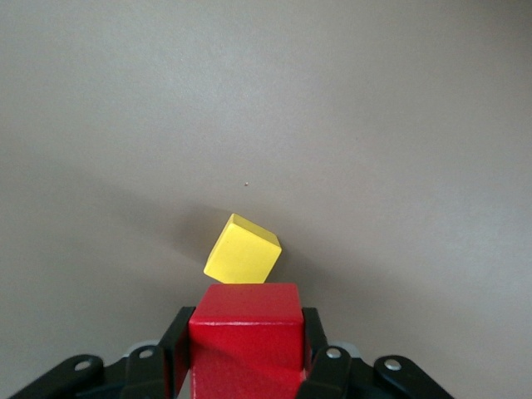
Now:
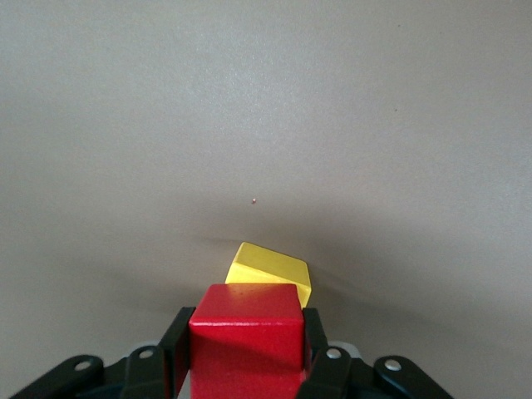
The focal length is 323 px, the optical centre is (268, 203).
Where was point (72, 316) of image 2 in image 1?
[82, 252]
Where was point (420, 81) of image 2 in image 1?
[375, 122]
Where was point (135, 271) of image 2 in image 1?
[143, 223]
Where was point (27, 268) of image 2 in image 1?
[51, 207]
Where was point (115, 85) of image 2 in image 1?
[157, 77]
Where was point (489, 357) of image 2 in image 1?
[390, 322]
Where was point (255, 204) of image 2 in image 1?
[247, 187]
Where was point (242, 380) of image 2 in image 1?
moved
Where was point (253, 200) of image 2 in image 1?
[246, 183]
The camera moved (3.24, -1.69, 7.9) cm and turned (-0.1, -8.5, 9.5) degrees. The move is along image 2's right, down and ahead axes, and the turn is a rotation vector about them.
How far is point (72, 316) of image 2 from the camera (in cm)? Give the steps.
Same point in image 1: (82, 252)
Lens distortion: small
With the camera's turn undone = (82, 252) rotated by (0.1, 8.5, -9.5) degrees = (151, 272)
Disparity in x = 151 - 72 = 79 px
Pixels from centre = 151 - 268 = -117 px
Depth = (focal length * move right - pixels from centre * move ahead) / disparity = (323 * 3.24 - (-117) * 7.9) / 79 = (1046.52 - (-924.3)) / 79 = 1970.82 / 79 = 24.9 cm
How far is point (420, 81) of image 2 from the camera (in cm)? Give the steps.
Same point in image 1: (375, 122)
Lens distortion: small
With the camera's turn undone = (375, 122) rotated by (0.1, 8.5, -9.5) degrees = (415, 95)
Disparity in y = 95 - 81 = 14 px
Pixels from centre = 95 - 203 = -108 px
Depth = (focal length * move down - pixels from centre * move ahead) / disparity = (323 * (-1.69) - (-108) * 7.9) / 14 = (-545.87 - (-853.2)) / 14 = 307.33 / 14 = 22.0 cm
